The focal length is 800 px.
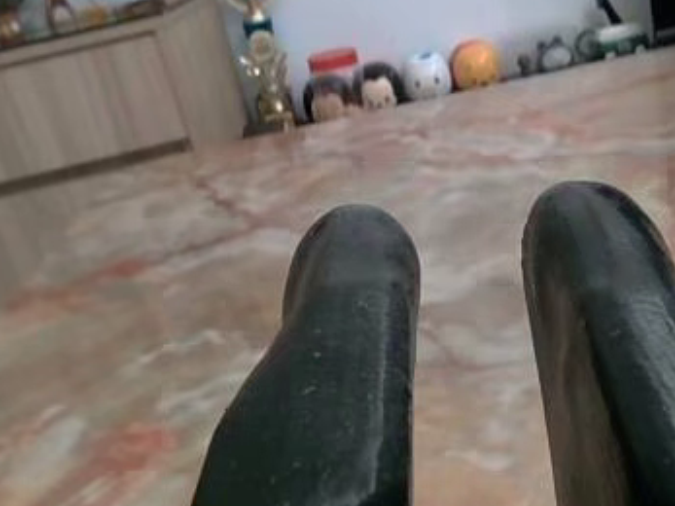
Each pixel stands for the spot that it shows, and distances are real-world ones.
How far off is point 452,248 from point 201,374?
0.19 metres

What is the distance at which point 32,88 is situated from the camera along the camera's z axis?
1.07 metres

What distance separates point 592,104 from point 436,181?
0.23 metres

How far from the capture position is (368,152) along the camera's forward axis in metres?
0.82

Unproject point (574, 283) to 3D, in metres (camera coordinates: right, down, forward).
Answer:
(0.024, 0.003, 0.079)

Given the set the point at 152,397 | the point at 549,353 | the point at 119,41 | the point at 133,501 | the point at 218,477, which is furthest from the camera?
the point at 119,41

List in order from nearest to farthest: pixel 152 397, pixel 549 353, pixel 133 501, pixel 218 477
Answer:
pixel 218 477, pixel 549 353, pixel 133 501, pixel 152 397

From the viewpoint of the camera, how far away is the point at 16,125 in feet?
3.57

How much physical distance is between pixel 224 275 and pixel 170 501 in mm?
256

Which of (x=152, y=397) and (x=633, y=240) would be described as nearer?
(x=633, y=240)

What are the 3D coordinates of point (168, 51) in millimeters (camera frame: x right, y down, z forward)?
(-223, -267, 1062)

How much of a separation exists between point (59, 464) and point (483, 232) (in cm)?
30.8

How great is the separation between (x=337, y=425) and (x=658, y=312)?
0.03 meters

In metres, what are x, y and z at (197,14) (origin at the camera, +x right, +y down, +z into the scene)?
(-0.230, -0.394, 1.314)

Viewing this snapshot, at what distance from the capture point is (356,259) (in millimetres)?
92

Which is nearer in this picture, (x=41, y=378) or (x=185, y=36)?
(x=41, y=378)

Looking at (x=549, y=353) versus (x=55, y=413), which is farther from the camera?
(x=55, y=413)

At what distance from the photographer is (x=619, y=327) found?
0.227 feet

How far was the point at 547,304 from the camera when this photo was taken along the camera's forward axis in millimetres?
89

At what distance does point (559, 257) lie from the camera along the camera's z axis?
0.283 feet

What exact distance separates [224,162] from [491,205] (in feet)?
1.30

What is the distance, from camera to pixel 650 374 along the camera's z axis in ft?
0.21

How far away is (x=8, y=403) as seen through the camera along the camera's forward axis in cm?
51.1
